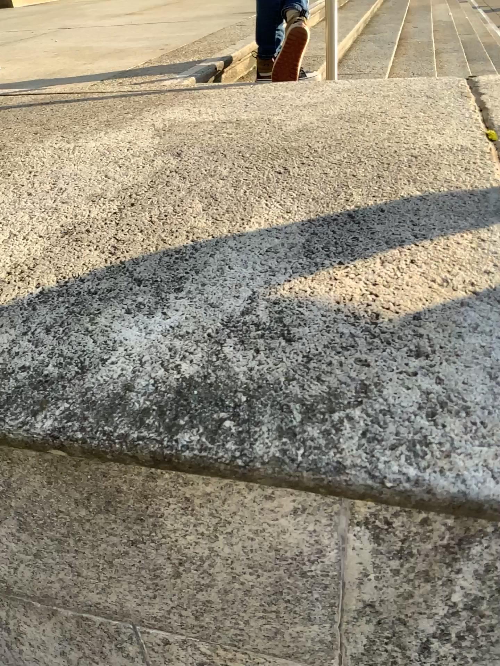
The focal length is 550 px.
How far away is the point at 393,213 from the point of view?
0.73m

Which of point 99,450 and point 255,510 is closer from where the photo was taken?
point 99,450

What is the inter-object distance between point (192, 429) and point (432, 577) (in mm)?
372

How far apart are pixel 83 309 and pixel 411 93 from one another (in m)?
1.07

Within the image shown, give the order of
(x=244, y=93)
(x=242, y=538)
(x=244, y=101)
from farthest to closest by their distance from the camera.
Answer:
(x=244, y=93)
(x=244, y=101)
(x=242, y=538)

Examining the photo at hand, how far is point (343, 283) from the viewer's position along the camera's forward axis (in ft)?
1.98

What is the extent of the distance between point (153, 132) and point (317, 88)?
21.9 inches

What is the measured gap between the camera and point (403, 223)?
2.32 ft

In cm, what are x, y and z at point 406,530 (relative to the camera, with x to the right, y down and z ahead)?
(17, 22, 60)

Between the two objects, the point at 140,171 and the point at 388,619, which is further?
the point at 140,171

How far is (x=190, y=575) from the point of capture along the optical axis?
0.76m

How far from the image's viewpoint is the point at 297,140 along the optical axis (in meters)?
1.02

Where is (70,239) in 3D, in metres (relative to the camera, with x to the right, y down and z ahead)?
(-0.25, -0.12, 0.76)

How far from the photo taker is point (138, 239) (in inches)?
28.9

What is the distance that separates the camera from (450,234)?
2.22ft

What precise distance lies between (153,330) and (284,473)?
0.72ft

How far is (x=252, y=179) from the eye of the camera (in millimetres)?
871

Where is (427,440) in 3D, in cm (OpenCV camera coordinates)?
(14, 9, 42)

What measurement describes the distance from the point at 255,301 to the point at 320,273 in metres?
0.09

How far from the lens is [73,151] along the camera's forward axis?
1095 millimetres

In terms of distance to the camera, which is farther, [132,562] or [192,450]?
[132,562]

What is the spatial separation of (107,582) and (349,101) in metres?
1.12

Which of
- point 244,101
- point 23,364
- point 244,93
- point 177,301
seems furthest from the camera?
point 244,93
